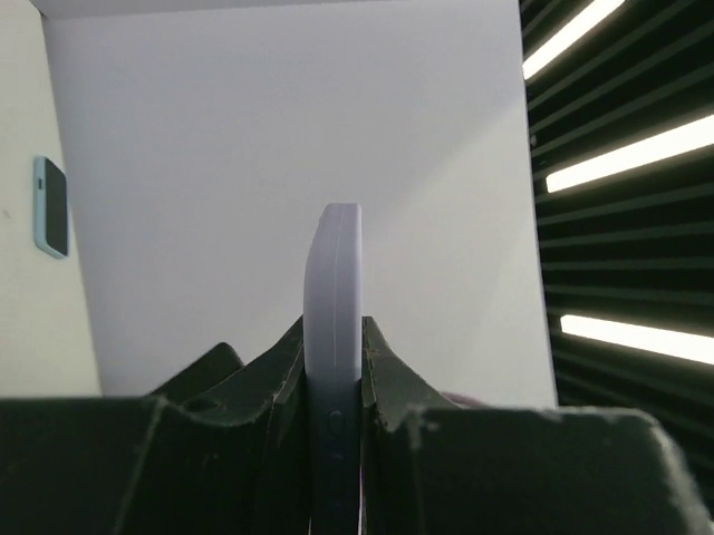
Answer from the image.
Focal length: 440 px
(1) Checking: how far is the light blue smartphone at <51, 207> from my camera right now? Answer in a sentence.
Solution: The light blue smartphone at <51, 207> has a depth from the camera of 26.0 inches.
